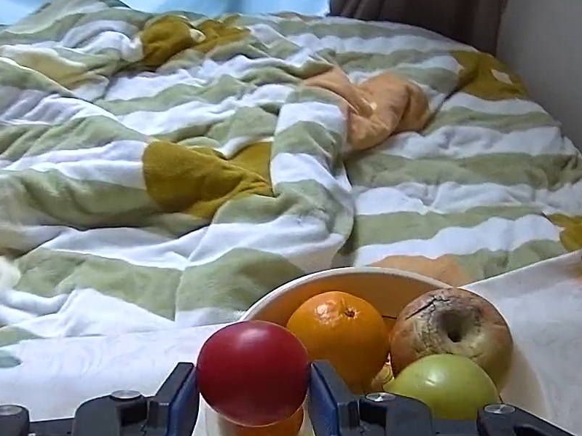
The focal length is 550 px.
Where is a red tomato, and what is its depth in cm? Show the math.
Pixel: (253, 366)
Endpoints: (197, 373), (309, 373)
Apparent size = 309 − 197 = 112 px
Actual size ≈ 2.8 cm
Depth = focal length × actual size / apparent size = 550 × 2.8 / 112 = 13.8 cm
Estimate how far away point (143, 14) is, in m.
1.07
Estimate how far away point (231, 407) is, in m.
0.13
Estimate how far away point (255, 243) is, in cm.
56.3
